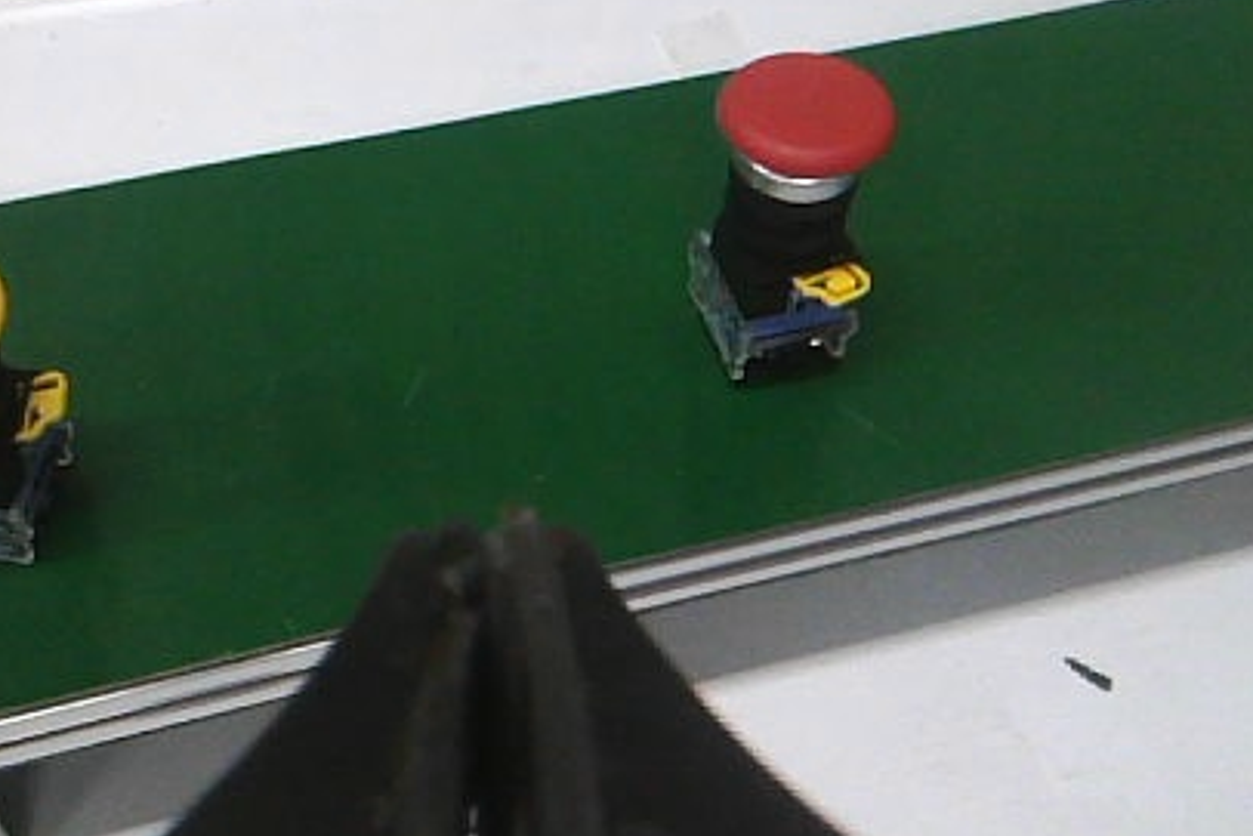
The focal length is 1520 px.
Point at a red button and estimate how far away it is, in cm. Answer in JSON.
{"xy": [797, 112], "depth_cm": 33.3}
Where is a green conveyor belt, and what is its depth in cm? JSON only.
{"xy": [1168, 214], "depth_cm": 41.1}
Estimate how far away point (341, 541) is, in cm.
34.4
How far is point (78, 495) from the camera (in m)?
0.349
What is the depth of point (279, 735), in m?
0.080
